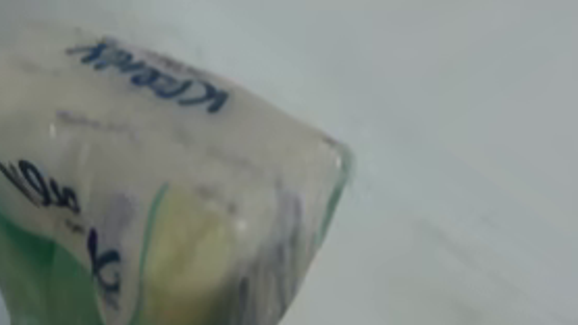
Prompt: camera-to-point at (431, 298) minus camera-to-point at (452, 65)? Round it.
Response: 3 inches

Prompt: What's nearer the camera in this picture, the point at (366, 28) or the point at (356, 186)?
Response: the point at (366, 28)

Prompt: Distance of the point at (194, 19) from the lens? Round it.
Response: 9 inches

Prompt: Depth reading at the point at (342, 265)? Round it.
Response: 11 inches

